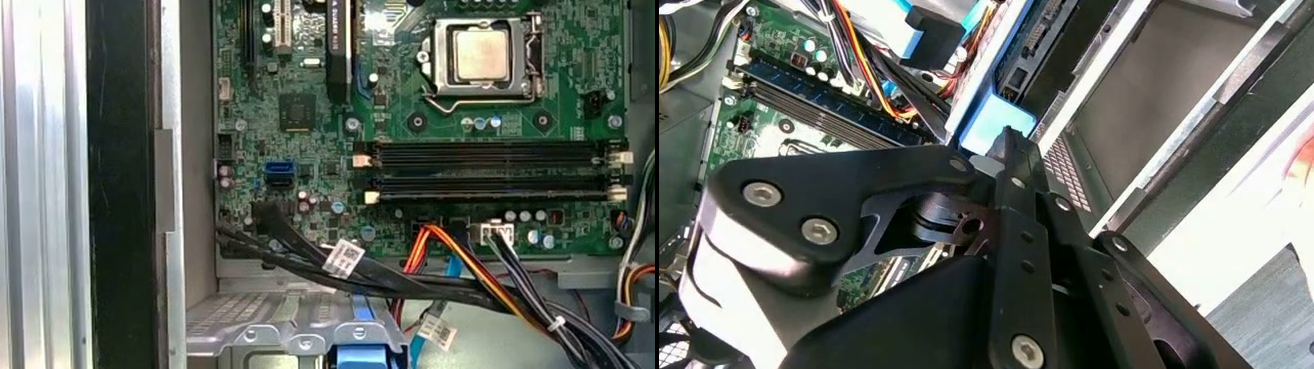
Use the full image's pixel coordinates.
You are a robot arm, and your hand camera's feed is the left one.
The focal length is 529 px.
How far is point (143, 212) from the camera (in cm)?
15.7
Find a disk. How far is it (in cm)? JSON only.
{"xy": [365, 361], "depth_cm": 17.0}
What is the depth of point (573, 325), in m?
0.262
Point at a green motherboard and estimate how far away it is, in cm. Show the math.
Location: (306, 101)
Edge pixels: (217, 80), (624, 80)
Span in pixels = 624 - 217 = 407 px
Physical span: about 24.2 cm
Distance = focal length * physical span / span in pixels = 529 * 24.2 / 407 = 31.5 cm
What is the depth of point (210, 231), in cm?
29.9
